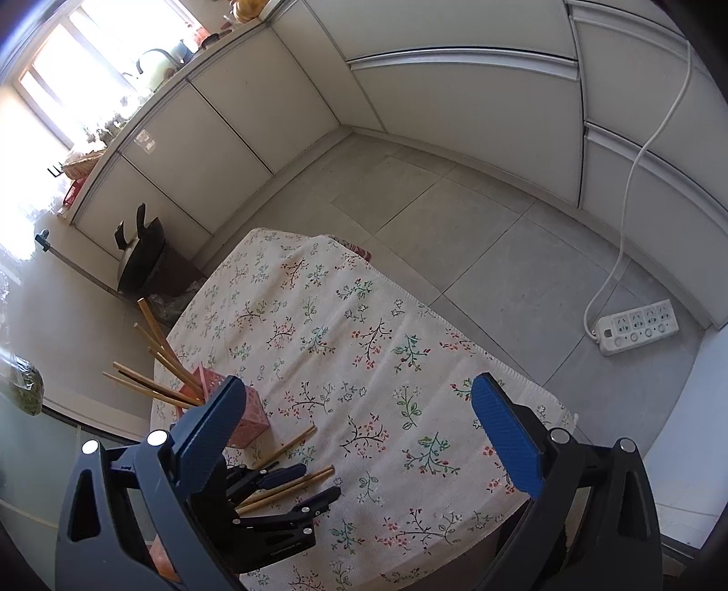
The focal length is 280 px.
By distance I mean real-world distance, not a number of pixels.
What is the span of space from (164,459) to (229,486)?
0.225 meters

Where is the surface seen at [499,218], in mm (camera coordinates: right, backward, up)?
(357, -629, 210)

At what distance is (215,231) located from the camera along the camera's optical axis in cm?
119.1

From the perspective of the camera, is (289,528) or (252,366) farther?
(252,366)

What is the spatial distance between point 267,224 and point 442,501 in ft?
3.876

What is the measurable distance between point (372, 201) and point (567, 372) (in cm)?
75.1

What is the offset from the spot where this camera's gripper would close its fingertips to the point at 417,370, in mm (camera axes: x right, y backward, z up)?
(60, -153, -36)

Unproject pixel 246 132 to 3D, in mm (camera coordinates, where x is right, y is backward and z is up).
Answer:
(-485, -982, 724)

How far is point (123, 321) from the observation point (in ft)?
2.612

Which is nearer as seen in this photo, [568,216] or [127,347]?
[568,216]

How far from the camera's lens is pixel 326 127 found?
114.6 centimetres

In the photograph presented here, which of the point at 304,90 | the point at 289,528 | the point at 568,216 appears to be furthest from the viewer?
the point at 304,90

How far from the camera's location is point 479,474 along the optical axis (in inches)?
7.94

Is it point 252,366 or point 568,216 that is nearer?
point 252,366

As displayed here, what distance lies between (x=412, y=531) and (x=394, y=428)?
0.115m

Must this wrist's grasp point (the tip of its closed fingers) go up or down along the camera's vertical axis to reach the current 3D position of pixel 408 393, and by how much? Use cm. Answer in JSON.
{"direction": "down", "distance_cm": 5.9}

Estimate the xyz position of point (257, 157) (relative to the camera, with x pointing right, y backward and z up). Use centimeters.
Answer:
(-45.6, -107.9, 64.4)

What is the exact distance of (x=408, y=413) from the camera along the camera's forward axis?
26.6 cm

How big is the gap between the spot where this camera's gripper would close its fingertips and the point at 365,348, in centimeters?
19.8

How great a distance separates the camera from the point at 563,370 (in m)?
0.408

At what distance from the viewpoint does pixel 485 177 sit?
71.3cm

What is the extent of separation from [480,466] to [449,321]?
1.292 feet

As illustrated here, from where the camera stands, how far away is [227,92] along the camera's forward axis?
0.816 metres

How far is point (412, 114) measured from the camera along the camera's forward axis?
2.287 ft

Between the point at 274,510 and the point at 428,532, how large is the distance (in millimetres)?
194

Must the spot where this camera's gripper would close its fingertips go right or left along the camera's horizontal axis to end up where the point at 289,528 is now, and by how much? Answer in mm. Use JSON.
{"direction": "left", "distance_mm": 60}

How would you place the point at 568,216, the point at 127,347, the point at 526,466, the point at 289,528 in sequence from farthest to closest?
the point at 127,347 > the point at 568,216 > the point at 289,528 > the point at 526,466
